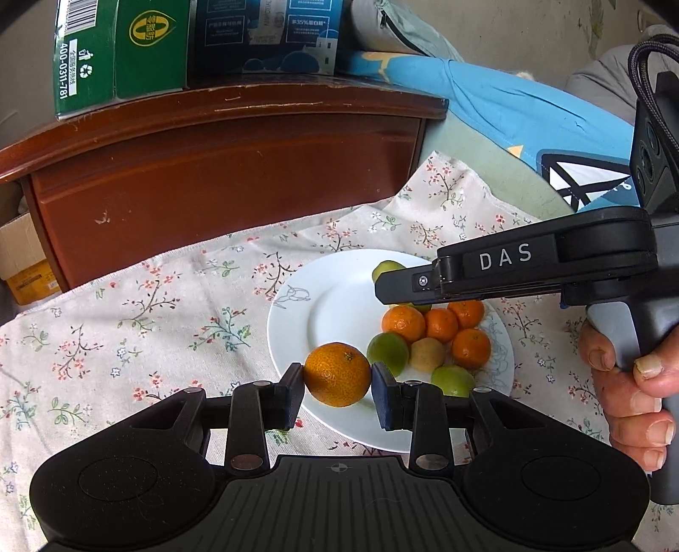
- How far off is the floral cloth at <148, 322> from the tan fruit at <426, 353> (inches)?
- 8.7 inches or so.
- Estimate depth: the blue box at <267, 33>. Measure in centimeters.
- The blue box at <267, 33> sits about 35.7 centimeters away.
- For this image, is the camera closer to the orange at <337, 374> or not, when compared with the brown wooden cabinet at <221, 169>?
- Yes
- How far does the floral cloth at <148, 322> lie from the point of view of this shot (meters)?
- Somewhere near 0.228 meters.
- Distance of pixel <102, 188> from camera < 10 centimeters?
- No
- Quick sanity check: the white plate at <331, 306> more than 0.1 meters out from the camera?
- Yes
